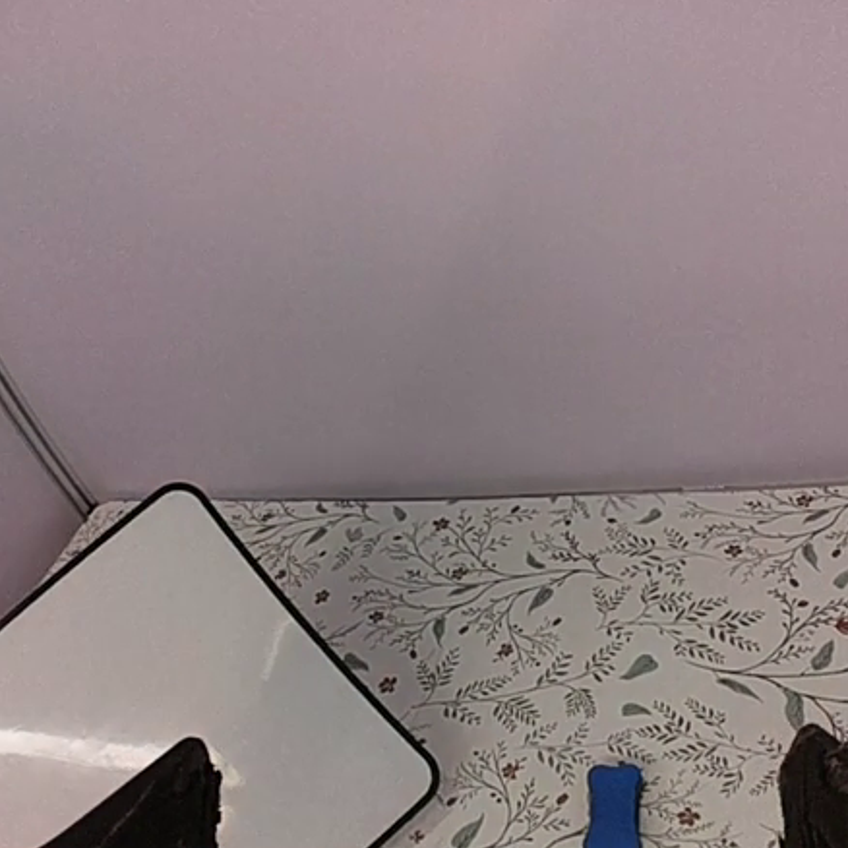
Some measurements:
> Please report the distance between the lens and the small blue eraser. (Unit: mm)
407
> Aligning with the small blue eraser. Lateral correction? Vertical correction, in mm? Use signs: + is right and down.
[84, 301]
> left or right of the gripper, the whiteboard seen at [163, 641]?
left
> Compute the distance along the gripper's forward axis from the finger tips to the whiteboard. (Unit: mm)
248
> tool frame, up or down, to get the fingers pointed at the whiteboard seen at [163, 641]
down
